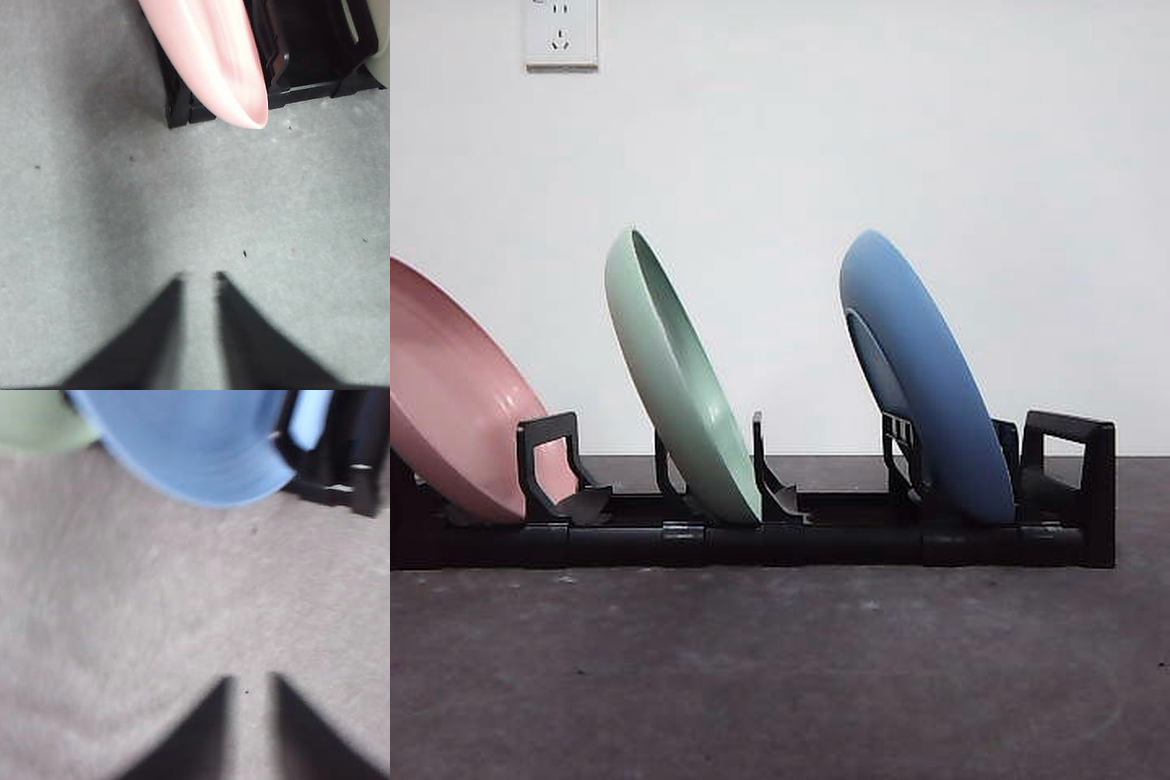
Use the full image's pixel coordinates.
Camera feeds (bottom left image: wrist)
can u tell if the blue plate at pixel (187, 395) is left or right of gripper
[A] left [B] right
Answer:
A
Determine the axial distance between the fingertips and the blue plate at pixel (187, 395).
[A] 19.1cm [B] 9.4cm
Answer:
A
